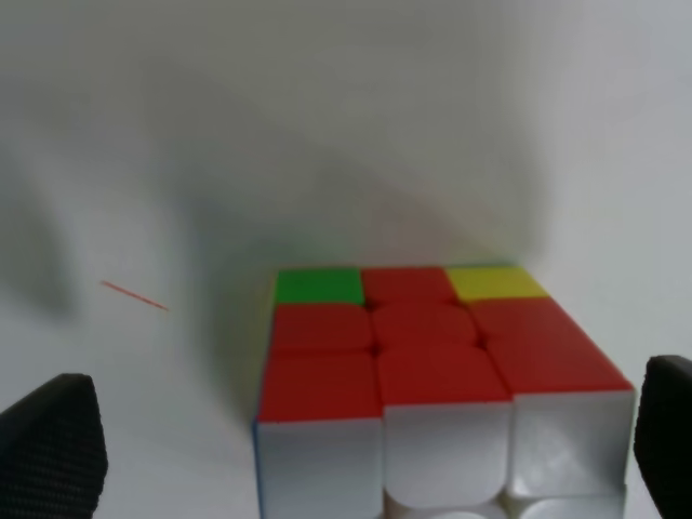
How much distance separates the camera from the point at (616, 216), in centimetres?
14.8 centimetres
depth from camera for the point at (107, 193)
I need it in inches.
5.2 inches
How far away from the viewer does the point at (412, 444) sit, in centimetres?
9.5 centimetres
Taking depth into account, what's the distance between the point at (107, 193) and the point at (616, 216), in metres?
0.109 metres
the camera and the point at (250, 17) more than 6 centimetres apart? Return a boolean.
true
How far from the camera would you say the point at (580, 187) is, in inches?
5.7 inches
